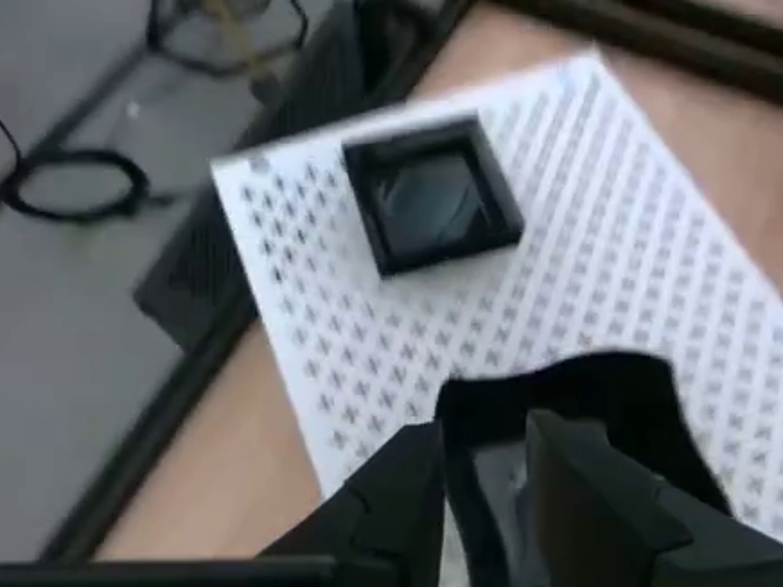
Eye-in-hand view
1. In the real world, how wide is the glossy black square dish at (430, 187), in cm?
6.4
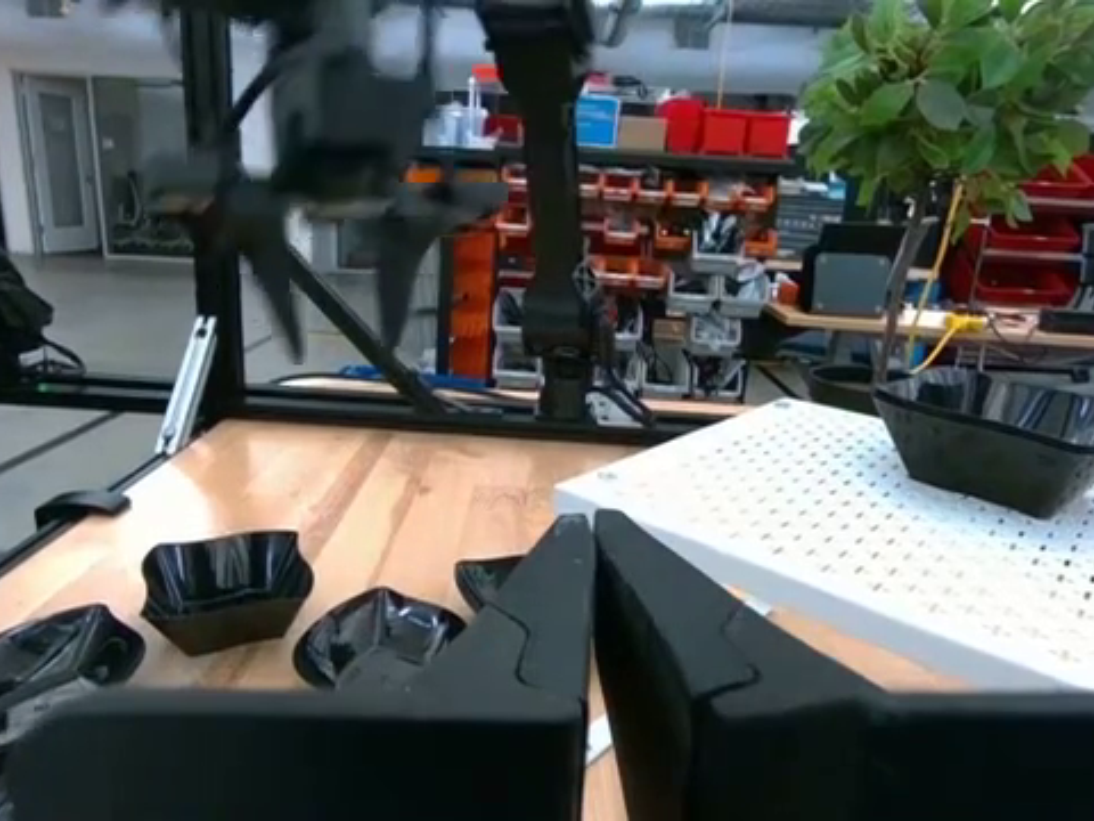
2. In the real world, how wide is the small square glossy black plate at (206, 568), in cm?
9.4
